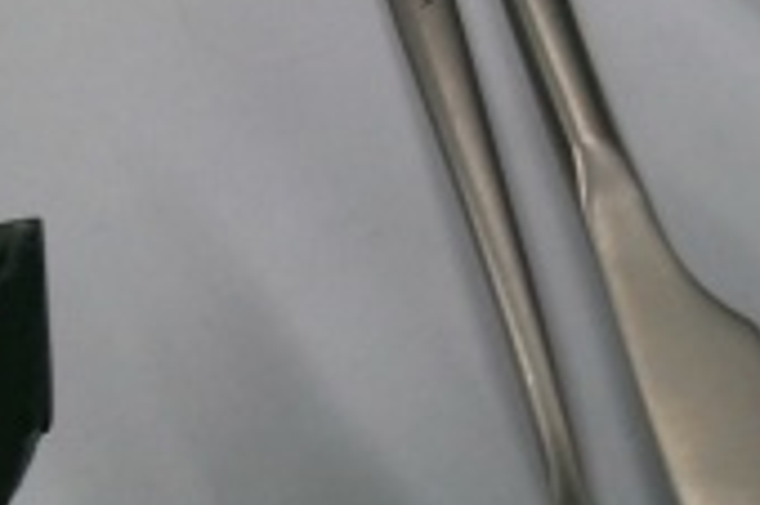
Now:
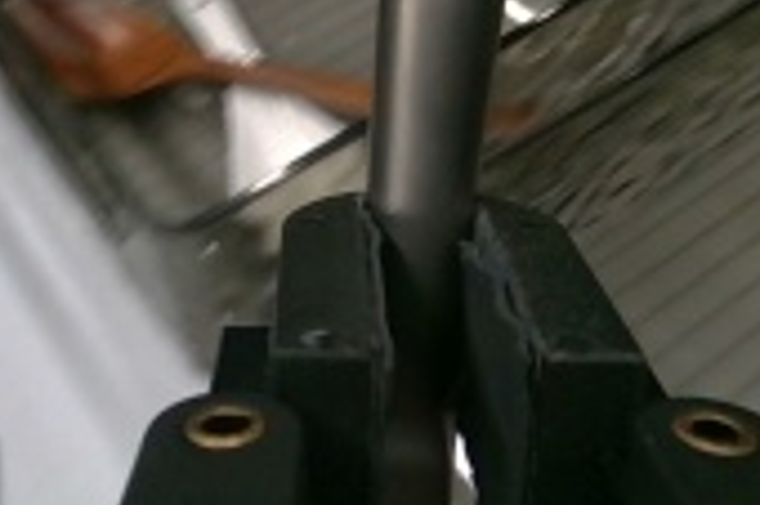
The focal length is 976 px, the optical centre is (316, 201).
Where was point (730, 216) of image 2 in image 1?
out of view
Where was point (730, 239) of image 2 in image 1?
out of view
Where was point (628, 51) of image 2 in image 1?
out of view
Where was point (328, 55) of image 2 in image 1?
out of view
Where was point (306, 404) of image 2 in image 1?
on the gripper
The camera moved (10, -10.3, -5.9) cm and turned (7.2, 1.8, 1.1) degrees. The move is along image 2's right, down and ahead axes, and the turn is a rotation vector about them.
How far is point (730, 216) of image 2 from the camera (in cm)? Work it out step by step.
Same point in image 1: out of view, so can't triangulate
Depth by eye ≈ 28.9 cm
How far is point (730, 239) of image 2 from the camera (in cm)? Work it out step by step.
Same point in image 1: out of view, so can't triangulate
Depth by eye ≈ 28.4 cm
